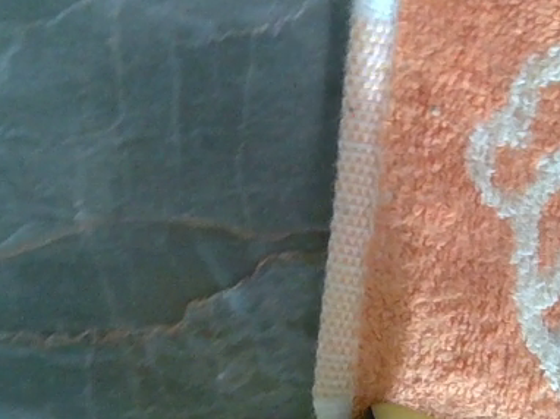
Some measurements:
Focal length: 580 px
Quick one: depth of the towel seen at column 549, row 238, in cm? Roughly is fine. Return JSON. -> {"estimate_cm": 9}
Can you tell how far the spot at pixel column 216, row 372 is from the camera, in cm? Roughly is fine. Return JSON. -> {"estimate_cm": 9}
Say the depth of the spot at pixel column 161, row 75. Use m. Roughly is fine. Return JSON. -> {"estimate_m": 0.08}
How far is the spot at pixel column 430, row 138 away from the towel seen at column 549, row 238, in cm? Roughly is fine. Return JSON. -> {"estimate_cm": 3}
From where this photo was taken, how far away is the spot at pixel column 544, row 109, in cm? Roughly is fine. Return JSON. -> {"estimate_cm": 9}
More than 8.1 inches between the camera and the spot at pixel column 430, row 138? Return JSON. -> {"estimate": false}
